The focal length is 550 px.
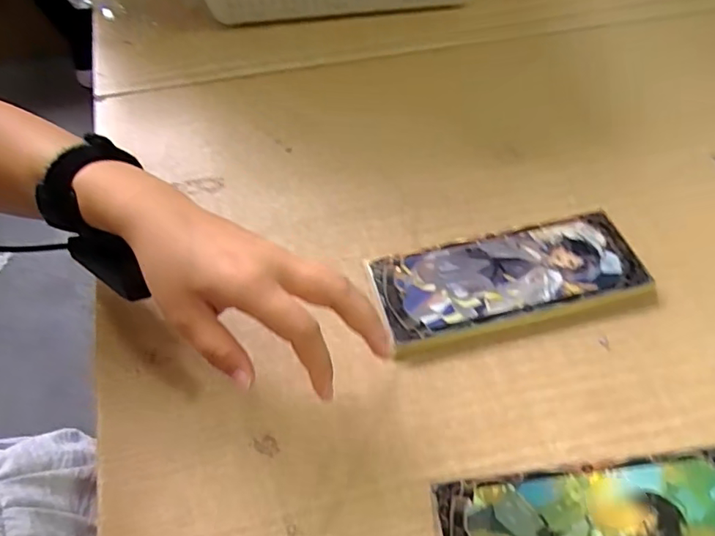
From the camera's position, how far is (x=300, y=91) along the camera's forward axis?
526 millimetres

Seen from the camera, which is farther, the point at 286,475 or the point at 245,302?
the point at 286,475

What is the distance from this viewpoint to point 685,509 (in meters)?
0.344

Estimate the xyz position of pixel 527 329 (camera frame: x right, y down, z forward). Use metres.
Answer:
(0.127, 0.046, 0.409)

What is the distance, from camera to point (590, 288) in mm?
414

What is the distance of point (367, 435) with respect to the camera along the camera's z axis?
36.7 cm

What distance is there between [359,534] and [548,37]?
0.509 m

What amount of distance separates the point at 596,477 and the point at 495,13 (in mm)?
457

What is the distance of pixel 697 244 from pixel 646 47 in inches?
9.73

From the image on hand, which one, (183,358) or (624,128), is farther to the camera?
(624,128)

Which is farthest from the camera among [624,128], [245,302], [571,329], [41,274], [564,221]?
[41,274]

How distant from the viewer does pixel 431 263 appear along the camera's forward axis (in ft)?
1.399

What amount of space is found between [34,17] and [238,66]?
1215 millimetres

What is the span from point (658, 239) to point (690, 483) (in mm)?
193

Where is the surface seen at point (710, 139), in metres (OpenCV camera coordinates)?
(0.338, -0.123, 0.522)

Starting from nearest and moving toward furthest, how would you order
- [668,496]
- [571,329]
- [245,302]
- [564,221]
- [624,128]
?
[245,302], [668,496], [571,329], [564,221], [624,128]

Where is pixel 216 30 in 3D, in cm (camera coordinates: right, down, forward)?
(-14.4, -24.3, 55.9)

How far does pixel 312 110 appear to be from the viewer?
0.516 meters

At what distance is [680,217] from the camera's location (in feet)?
1.516

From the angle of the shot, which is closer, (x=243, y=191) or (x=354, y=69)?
(x=243, y=191)

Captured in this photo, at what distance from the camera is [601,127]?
20.56 inches

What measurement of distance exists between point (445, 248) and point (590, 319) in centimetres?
12.3

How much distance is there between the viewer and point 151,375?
384 millimetres
